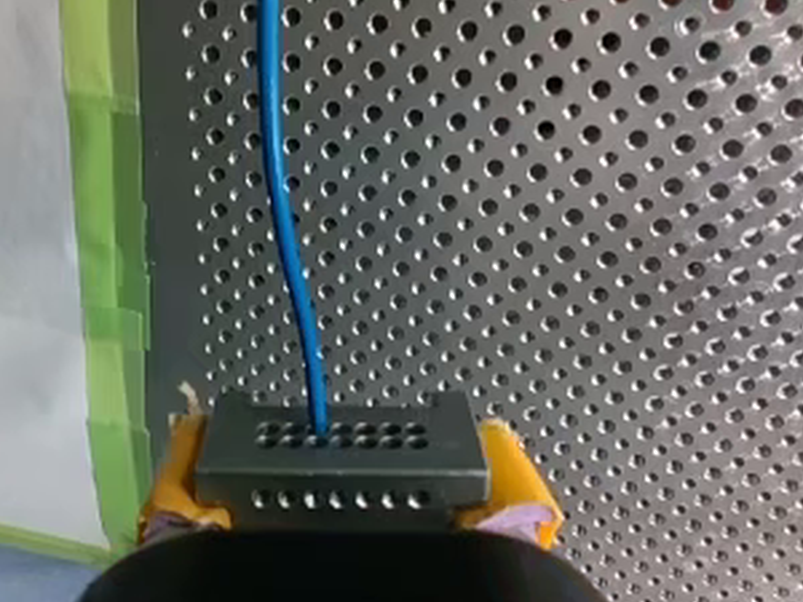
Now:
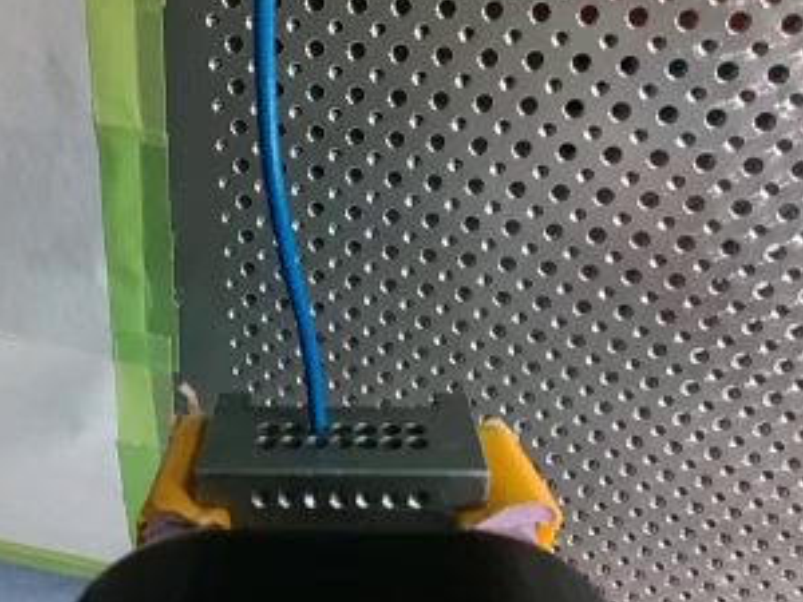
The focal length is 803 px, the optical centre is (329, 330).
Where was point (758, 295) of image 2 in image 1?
[733, 280]
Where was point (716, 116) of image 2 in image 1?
[696, 97]
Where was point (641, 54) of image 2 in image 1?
[622, 31]
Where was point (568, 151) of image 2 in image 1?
[548, 130]
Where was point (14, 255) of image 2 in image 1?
out of view
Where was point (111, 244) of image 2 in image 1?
[81, 216]
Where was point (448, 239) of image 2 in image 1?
[424, 218]
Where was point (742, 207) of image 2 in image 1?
[720, 190]
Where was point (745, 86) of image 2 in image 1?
[726, 67]
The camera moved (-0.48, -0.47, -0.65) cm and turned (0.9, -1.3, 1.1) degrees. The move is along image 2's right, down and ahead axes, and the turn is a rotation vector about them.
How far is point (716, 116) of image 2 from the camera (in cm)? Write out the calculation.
In image 1: (696, 97)
Lens distortion: small
Without the rotation = (696, 97) rotated by (-0.9, 1.3, -1.1) degrees = (712, 101)
Disparity in y = 101 - 116 = -15 px
Pixels from centre = 101 - 330 = -229 px
Depth = (focal length * move down - pixels from centre * move ahead) / disparity = (803 * (-0.47) - (-229) * (-0.65)) / (-15) = (-377.41 - 148.85) / (-15) = -526.26 / (-15) = 35.1 cm
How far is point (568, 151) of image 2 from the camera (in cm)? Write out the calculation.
In image 1: (548, 130)
Lens distortion: small
Without the rotation = (548, 130) rotated by (-0.9, 1.3, -1.1) degrees = (563, 138)
Disparity in y = 138 - 151 = -13 px
Pixels from centre = 138 - 330 = -192 px
Depth = (focal length * move down - pixels from centre * move ahead) / disparity = (803 * (-0.47) - (-192) * (-0.65)) / (-13) = (-377.41 - 124.8) / (-13) = -502.21 / (-13) = 38.6 cm
